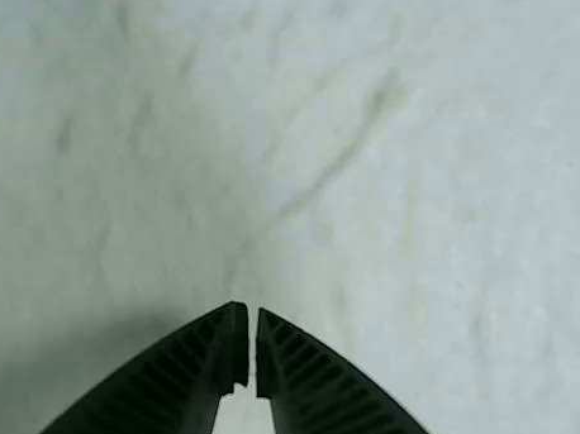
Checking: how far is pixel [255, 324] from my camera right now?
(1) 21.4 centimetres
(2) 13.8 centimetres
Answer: 2
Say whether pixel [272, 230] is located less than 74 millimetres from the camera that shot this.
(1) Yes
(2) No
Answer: 2
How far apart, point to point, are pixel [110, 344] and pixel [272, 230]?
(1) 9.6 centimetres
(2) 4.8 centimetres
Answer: 2
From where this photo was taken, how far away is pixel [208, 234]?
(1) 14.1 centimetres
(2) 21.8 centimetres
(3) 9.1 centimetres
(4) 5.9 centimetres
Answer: 1
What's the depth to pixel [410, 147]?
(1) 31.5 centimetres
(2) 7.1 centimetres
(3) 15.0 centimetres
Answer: 3
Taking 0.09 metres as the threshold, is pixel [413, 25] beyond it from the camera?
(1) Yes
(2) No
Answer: 1
